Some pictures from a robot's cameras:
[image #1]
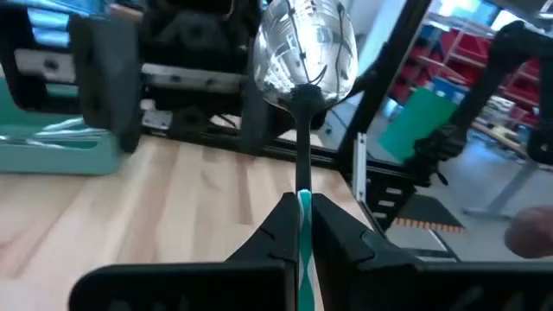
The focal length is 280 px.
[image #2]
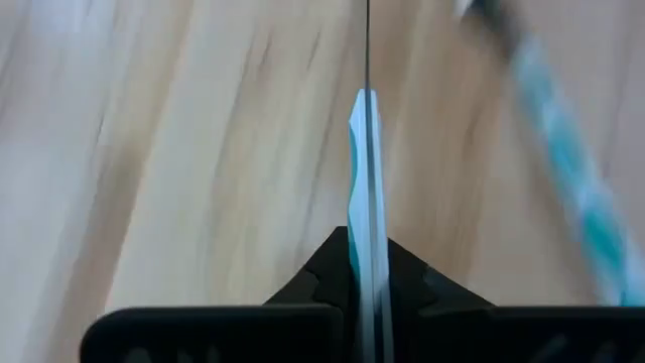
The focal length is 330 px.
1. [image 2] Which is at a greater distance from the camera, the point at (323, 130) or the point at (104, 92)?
the point at (104, 92)
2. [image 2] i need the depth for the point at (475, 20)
15.6 cm
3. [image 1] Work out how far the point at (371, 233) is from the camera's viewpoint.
7.2 cm
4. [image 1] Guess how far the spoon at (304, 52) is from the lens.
12.2 cm
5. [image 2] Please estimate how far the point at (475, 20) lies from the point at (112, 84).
20.7 cm
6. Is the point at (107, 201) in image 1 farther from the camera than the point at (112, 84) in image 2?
yes
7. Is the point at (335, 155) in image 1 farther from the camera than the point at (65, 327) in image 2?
yes
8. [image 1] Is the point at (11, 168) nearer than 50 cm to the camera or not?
yes
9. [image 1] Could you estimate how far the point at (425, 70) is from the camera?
392.1 cm
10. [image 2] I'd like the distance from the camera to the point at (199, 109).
18.2 cm
